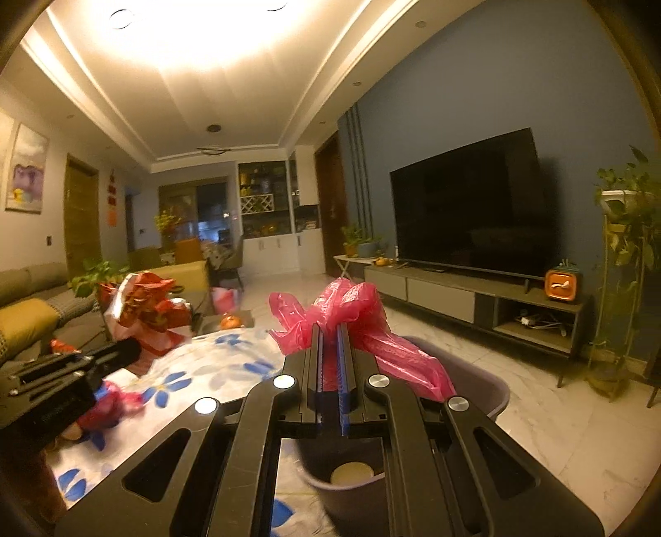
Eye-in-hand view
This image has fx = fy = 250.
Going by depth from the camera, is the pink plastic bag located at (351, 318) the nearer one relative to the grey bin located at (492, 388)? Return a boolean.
true
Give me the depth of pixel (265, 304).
3.01 m
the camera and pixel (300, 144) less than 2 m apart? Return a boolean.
false
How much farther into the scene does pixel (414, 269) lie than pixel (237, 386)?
1.73 m
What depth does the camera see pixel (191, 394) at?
0.29 m
